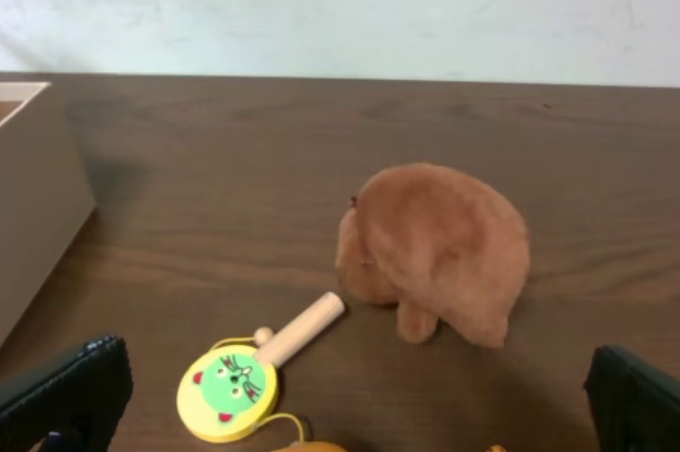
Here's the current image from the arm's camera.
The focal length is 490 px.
Q: How far do I shift left or right to line up with the plush located at (434,244)? No need to be exact. Write numbers in words.
A: Right four centimetres
Q: Depth of the plush located at (434,244) from the viewer? No need to be exact. Write numbers in words.
A: Twenty-five centimetres
